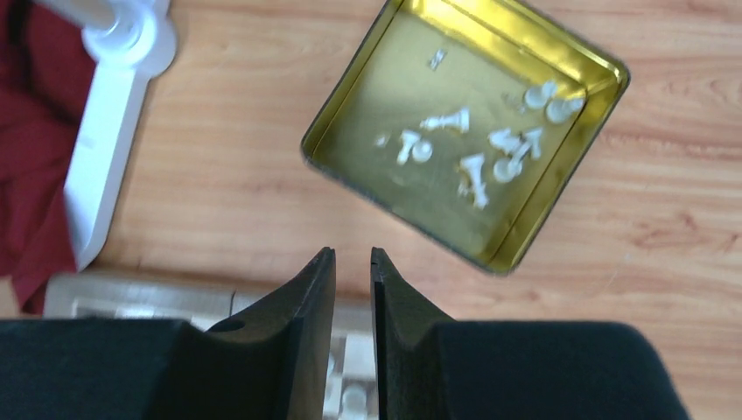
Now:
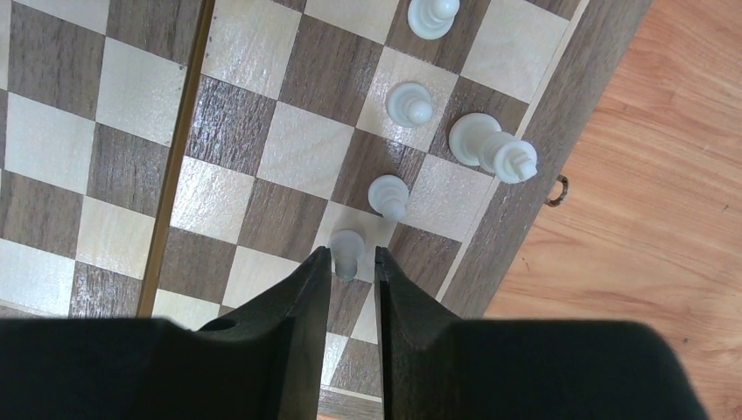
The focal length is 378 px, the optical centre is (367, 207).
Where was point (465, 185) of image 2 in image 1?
out of view
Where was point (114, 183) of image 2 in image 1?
out of view
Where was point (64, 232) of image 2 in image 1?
out of view
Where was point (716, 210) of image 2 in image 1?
out of view
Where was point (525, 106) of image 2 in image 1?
out of view
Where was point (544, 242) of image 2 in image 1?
out of view
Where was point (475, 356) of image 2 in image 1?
on the gripper
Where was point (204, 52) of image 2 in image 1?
out of view
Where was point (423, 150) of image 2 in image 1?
out of view
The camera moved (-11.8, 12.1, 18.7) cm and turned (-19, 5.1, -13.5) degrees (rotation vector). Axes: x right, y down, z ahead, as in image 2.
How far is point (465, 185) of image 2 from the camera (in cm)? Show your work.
In image 1: out of view, so can't triangulate
Depth by eye ~ 15.2 cm
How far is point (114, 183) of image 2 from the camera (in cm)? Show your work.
In image 1: out of view, so can't triangulate
Depth by eye ~ 14.6 cm
